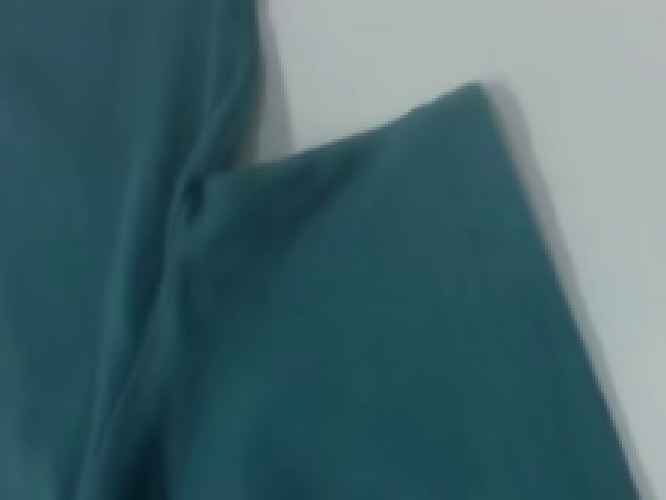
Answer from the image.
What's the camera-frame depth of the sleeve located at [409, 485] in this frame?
25.4 centimeters

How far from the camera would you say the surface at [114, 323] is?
30.8 centimeters

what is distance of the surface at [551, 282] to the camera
25.6 centimeters

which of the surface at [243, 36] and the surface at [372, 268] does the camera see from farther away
the surface at [243, 36]

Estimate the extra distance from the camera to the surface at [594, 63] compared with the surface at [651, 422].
3.9 centimeters

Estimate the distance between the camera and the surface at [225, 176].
29.7 centimeters

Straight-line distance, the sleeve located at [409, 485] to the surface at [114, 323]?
9.6 centimeters

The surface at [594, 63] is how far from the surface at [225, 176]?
9.3 centimeters

